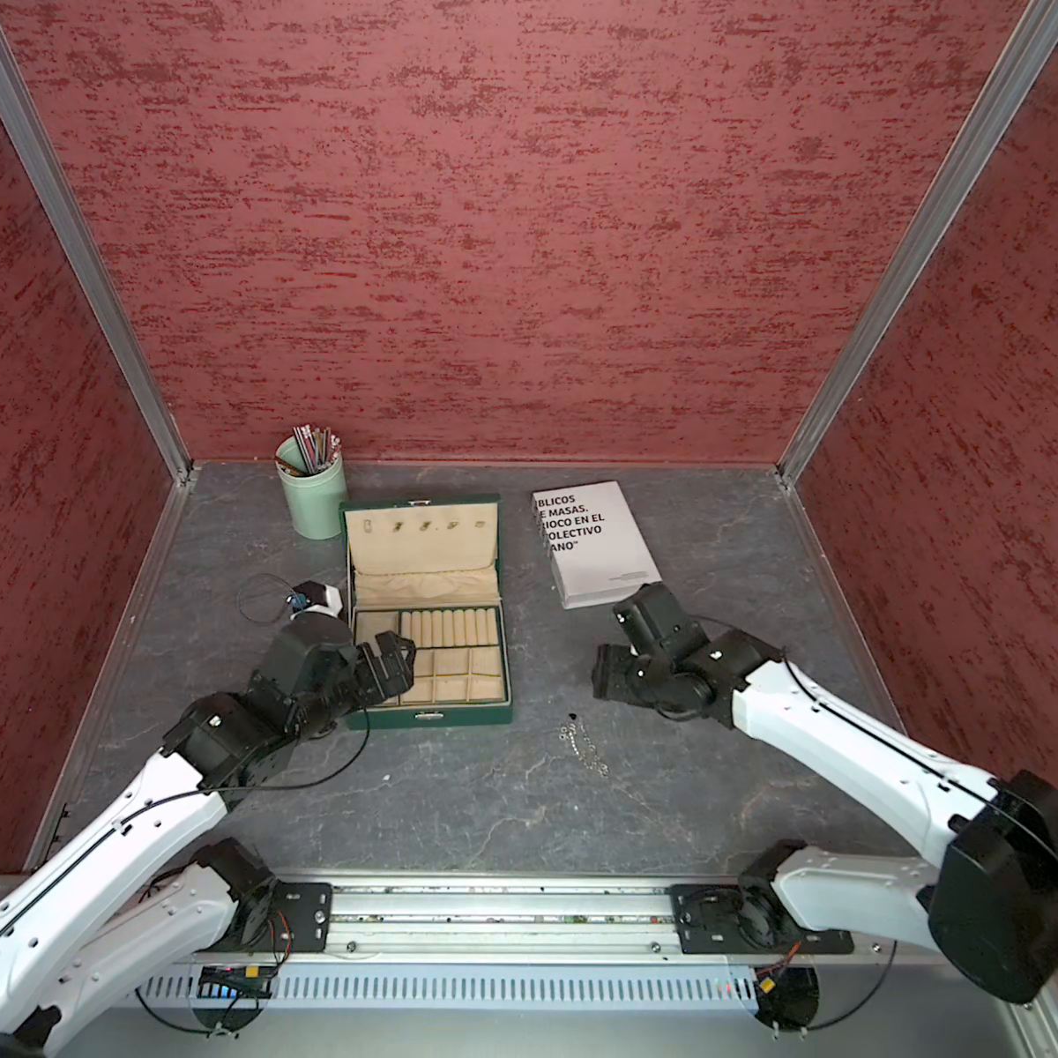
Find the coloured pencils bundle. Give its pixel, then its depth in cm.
(317, 448), 106.1 cm
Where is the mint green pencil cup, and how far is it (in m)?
(316, 501), 1.035 m
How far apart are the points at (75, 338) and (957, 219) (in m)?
1.253
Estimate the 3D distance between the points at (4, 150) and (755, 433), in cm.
123.9
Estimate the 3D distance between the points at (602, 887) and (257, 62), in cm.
108.1
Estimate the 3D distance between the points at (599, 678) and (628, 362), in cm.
57.1
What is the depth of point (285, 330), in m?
1.038
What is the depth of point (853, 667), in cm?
98.0
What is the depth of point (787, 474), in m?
1.263
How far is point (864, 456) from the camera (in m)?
1.062
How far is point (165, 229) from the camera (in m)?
0.917
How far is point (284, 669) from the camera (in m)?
0.553
